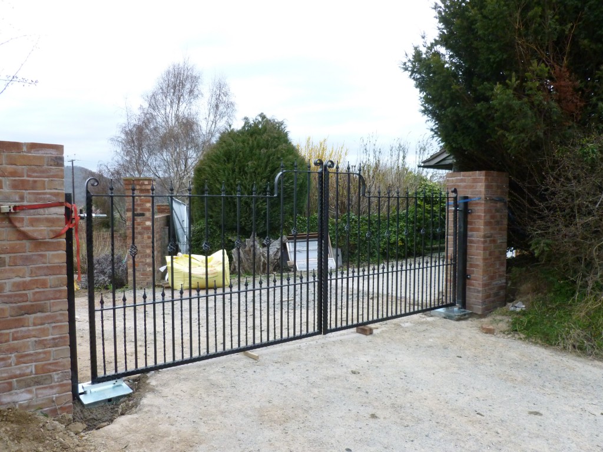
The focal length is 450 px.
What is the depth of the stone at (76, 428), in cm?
288.9
